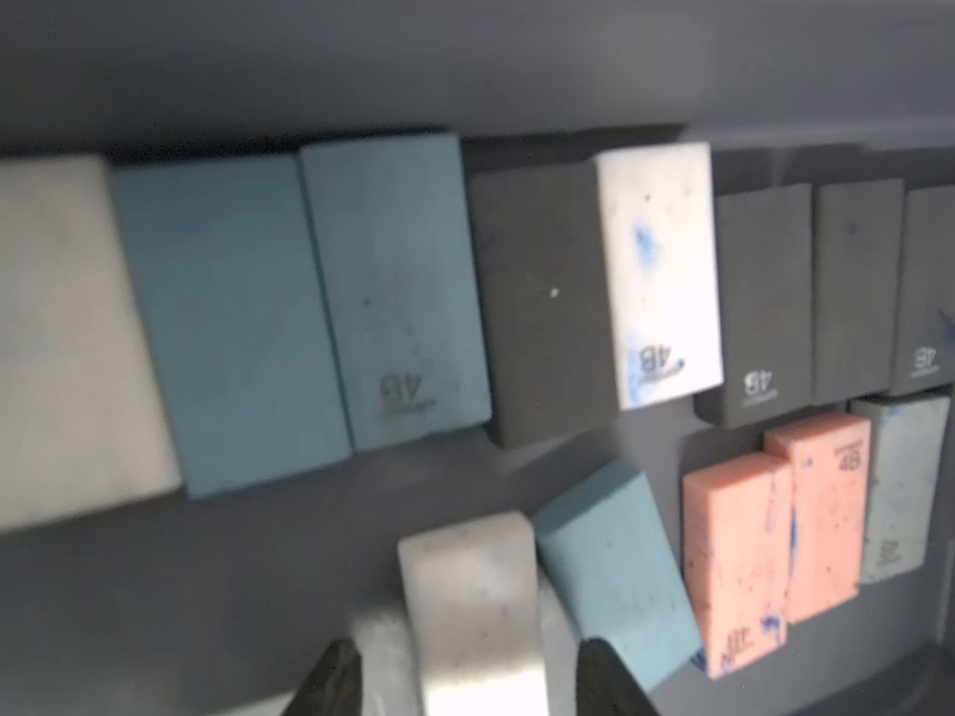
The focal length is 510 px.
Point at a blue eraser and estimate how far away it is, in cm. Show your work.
Location: (610, 571)
Edges: (572, 487), (679, 668)
Span in the image = √((679 − 572)² + (668 − 487)²) = 210 px
Actual span ≈ 4.5 cm
Distance from the camera = focal length × actual span ÷ span in the image = 510 × 4.5 ÷ 210 = 10.9 cm
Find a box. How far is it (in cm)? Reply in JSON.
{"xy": [30, 658], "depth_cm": 8.4}
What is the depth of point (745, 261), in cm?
10.1
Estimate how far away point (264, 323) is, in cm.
7.4
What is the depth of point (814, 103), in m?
0.097
